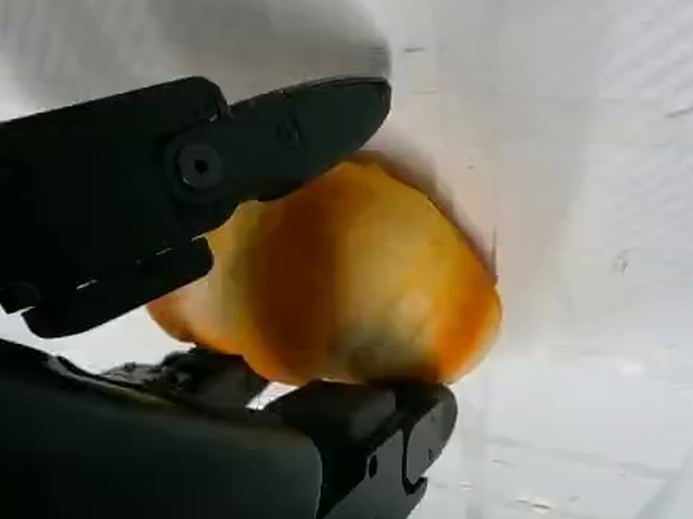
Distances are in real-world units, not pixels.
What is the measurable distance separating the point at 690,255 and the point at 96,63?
0.518ft

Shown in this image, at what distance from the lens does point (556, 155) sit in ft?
0.46

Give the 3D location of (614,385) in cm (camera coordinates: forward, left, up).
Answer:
(21.0, -9.2, -4.4)

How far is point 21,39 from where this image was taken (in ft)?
0.53

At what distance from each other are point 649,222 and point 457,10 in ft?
0.23

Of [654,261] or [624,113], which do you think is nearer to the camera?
[624,113]

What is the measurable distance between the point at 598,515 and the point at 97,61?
0.31 m

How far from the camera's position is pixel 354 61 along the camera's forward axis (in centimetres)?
13.7

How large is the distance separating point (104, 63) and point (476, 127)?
0.10 meters

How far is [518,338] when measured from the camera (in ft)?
0.67

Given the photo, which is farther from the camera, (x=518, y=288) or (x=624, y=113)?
(x=518, y=288)

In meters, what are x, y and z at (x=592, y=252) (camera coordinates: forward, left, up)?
(0.161, -0.064, 0.002)

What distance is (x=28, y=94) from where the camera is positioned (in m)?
0.18

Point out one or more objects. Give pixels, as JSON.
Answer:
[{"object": "bread", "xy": [349, 285]}]

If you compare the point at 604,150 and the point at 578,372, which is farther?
the point at 578,372

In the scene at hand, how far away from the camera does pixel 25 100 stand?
0.596 feet

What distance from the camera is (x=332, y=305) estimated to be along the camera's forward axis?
0.13 meters

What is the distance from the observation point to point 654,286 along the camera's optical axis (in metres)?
0.17
